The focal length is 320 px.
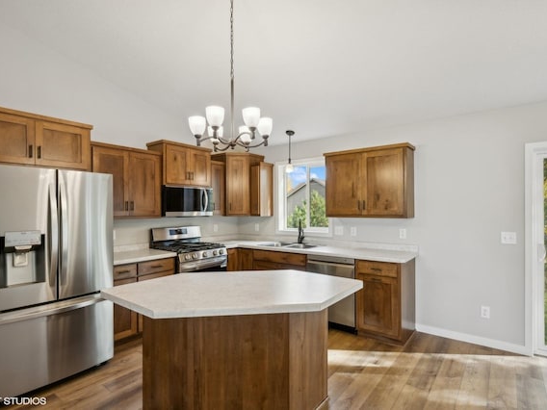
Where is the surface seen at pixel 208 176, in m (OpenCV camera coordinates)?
(-0.92, -0.40, 4.48)

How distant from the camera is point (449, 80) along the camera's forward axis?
296 cm

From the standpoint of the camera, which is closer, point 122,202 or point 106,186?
point 106,186

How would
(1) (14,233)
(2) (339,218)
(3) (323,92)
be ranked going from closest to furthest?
(1) (14,233), (3) (323,92), (2) (339,218)

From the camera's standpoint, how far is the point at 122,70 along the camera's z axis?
3638mm

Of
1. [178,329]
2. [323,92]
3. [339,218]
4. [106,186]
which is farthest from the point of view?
[339,218]

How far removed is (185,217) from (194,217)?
0.54 feet

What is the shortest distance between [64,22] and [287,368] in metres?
3.61

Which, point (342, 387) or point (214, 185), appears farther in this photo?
point (214, 185)

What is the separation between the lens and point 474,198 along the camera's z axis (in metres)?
3.35

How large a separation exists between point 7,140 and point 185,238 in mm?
2372

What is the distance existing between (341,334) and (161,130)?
3.54 m

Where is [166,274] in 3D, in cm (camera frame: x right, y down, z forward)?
(-124, 80, 365)

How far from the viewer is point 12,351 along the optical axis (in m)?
2.33

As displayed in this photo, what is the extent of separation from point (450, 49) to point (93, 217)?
132 inches

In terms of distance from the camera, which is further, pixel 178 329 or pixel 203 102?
pixel 203 102

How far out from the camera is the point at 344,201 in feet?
13.1

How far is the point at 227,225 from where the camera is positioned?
5.37 m

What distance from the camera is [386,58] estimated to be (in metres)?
2.86

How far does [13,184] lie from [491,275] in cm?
435

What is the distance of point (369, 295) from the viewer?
346cm

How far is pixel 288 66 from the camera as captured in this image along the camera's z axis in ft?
10.6

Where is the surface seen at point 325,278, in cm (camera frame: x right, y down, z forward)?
(37, 52, 224)
